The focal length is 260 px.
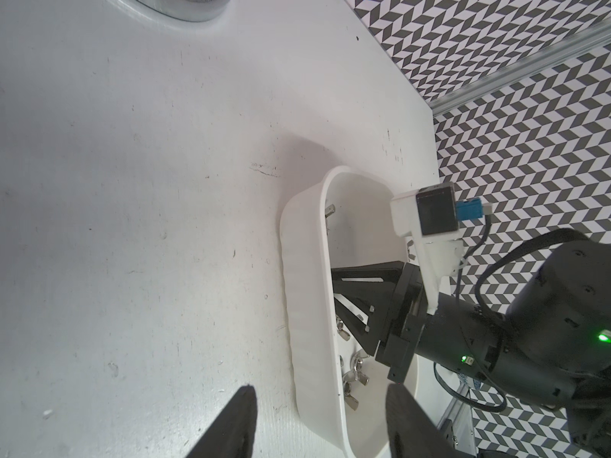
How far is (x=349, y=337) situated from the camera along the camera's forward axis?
0.28 m

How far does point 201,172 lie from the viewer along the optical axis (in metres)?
0.20

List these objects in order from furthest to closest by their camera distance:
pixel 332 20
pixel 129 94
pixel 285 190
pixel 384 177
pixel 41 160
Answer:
pixel 384 177 → pixel 332 20 → pixel 285 190 → pixel 129 94 → pixel 41 160

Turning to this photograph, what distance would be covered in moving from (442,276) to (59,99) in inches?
10.70

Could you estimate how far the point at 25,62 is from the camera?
0.13 metres

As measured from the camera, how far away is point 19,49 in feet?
0.43

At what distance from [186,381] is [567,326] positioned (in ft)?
0.78

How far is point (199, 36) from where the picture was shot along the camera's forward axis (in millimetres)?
208

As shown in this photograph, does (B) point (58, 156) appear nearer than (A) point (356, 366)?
Yes

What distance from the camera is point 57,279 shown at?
12.9 centimetres

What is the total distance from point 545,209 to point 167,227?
75.8 cm

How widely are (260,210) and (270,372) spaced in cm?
13.2

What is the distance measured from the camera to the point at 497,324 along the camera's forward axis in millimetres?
193

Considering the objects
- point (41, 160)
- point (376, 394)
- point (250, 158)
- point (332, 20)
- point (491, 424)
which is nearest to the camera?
point (41, 160)

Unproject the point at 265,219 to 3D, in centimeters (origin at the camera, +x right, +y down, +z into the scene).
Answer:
(-3.6, -0.7, 23.3)

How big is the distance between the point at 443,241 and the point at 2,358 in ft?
0.86

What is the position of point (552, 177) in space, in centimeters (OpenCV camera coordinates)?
(55.0, -10.8, 58.3)

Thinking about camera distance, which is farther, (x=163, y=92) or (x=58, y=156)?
(x=163, y=92)

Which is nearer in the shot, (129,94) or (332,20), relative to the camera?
(129,94)

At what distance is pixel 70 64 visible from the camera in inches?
5.76

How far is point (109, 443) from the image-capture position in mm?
135

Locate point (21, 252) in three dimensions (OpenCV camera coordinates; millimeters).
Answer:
(-136, 11, 122)

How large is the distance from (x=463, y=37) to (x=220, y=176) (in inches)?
23.20
